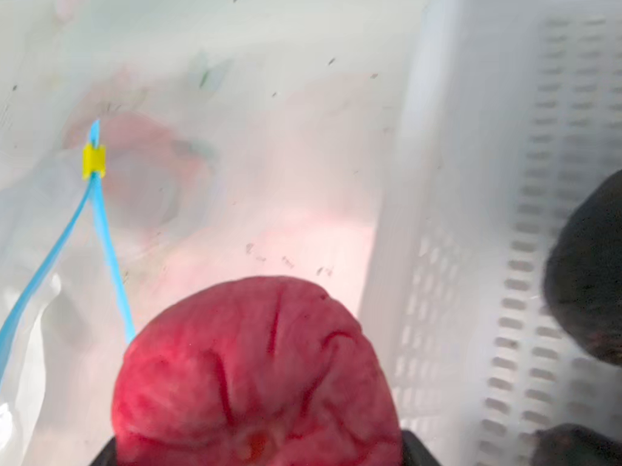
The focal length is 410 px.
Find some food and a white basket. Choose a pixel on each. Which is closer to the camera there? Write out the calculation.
Food: pixel (256, 426), depth ≈ 8.0 cm
White basket: pixel (604, 52), depth ≈ 22.4 cm
Comparison: 8.0 < 22.4
Closer: food
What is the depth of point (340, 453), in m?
0.078
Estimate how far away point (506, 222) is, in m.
0.223
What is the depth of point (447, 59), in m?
0.151
